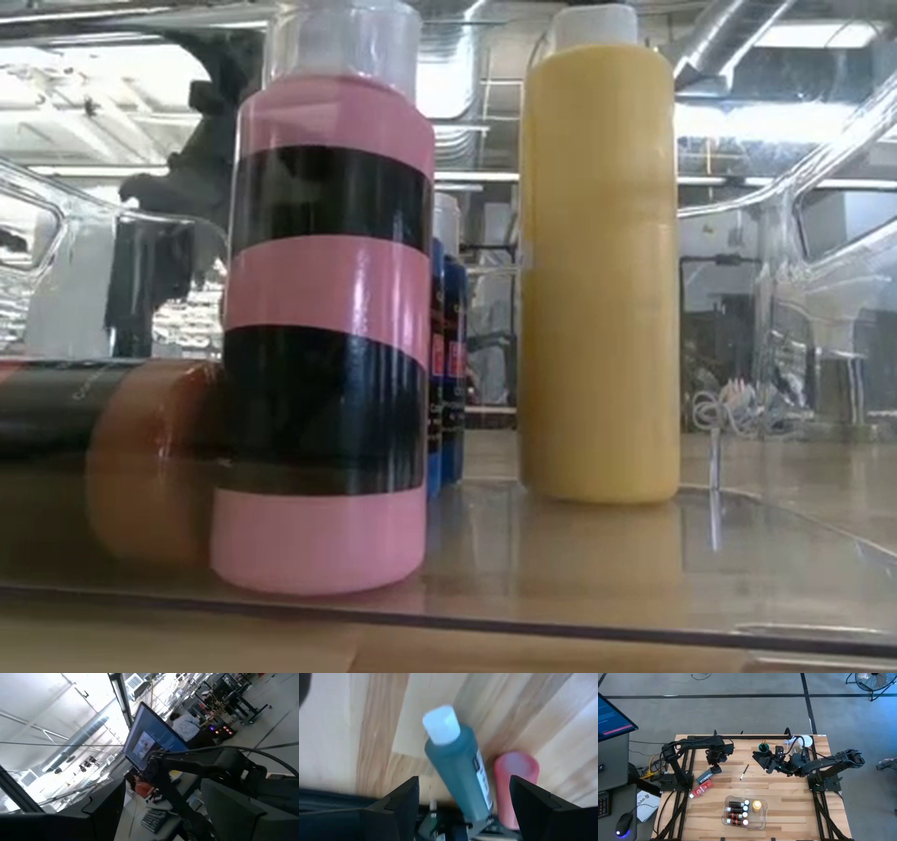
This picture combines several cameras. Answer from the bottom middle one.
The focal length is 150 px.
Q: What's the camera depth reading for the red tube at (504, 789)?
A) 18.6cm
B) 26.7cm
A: A) 18.6cm
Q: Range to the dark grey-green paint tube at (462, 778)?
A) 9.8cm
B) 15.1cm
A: B) 15.1cm
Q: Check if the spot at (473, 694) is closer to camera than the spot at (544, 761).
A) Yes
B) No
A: A) Yes
